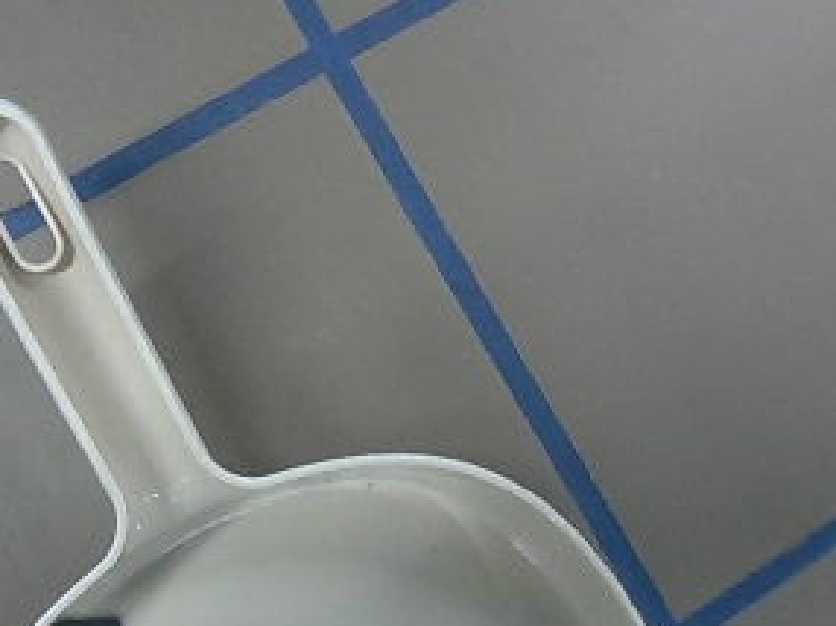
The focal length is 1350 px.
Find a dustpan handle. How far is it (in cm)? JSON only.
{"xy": [54, 282], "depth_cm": 41.4}
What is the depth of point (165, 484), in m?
0.418
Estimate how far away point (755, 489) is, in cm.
48.4
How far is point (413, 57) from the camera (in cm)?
47.2
